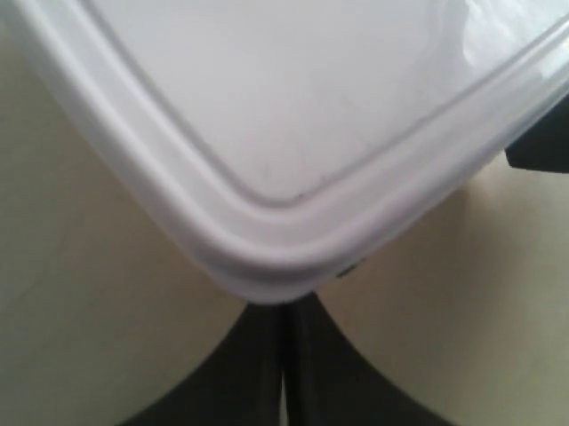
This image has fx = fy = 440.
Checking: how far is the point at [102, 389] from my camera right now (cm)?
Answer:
~12.7 centimeters.
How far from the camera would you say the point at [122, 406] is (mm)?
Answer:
~127 millimeters.
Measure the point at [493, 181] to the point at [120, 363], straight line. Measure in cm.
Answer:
~15.5 centimeters.
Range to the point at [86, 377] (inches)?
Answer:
~5.0 inches.
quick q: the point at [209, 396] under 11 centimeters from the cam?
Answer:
Yes.
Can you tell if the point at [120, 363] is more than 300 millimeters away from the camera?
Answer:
No.
